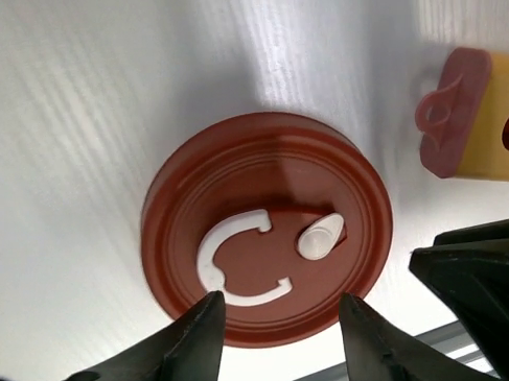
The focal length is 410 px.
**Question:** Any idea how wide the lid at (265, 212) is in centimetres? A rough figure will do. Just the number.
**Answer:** 11

